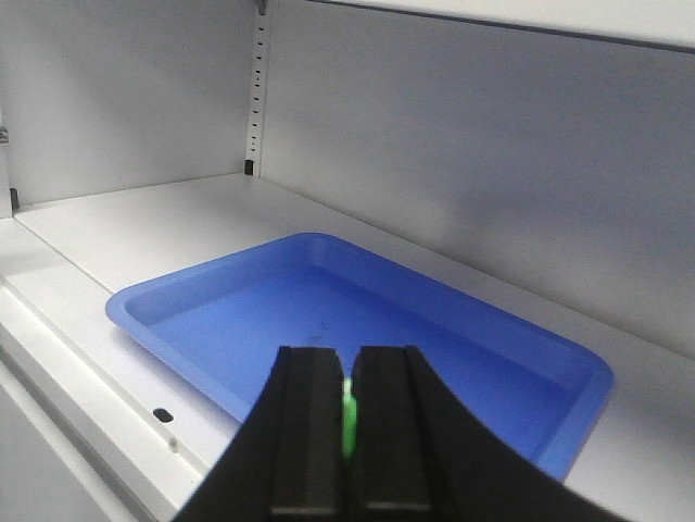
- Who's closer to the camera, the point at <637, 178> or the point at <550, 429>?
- The point at <550, 429>
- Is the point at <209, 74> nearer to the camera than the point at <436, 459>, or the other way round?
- The point at <436, 459>
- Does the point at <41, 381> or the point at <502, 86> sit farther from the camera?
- The point at <502, 86>
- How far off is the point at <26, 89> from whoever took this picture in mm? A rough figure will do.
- Roughly 584 mm
